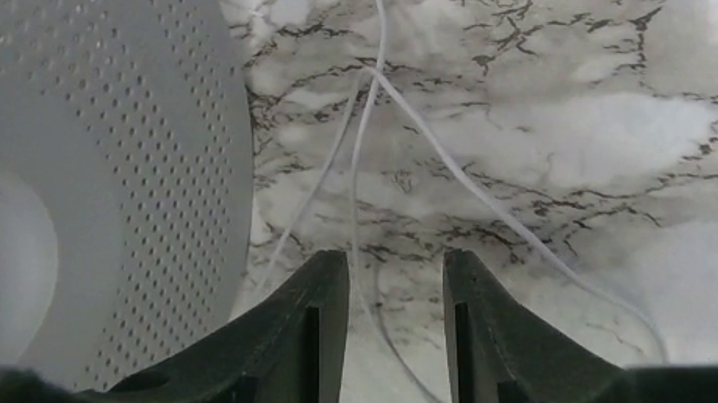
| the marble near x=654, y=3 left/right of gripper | right |
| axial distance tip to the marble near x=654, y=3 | 4.9 centimetres |
